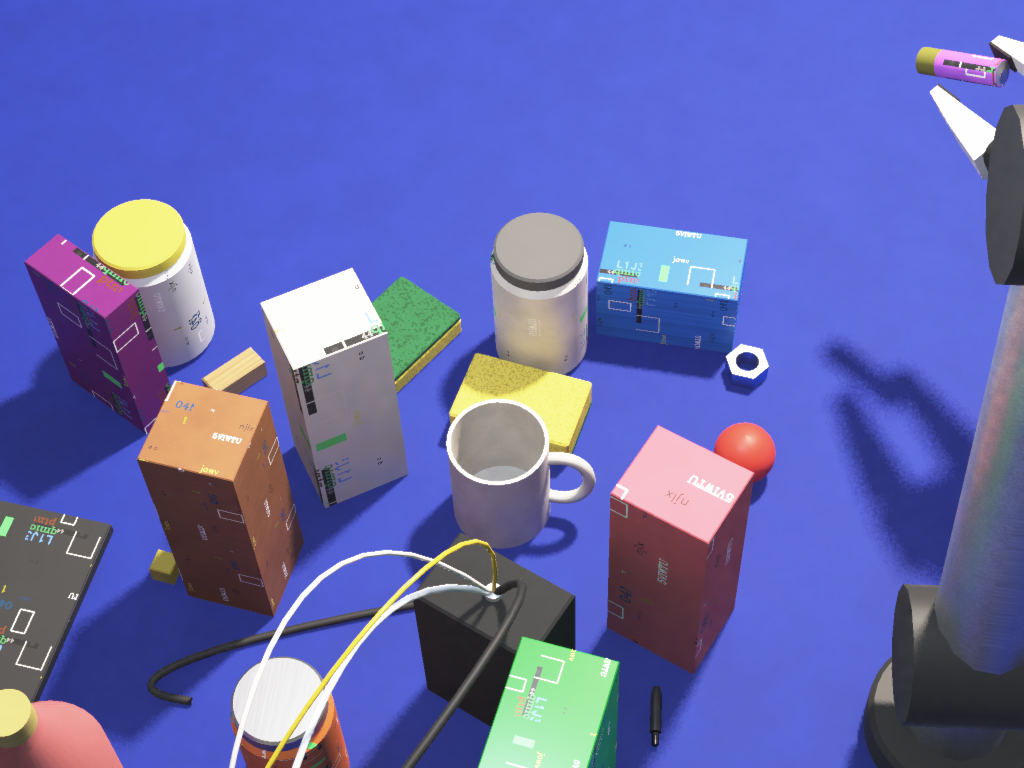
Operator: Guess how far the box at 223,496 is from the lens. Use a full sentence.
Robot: Along the camera's viewing axis, the box at 223,496 is 4.2 feet out.
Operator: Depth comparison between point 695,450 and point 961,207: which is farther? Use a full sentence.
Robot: Comparing point 961,207 and point 695,450, the more distant object is point 961,207.
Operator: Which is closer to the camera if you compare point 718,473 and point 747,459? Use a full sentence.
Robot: Between point 718,473 and point 747,459, the lens is nearest to point 718,473.
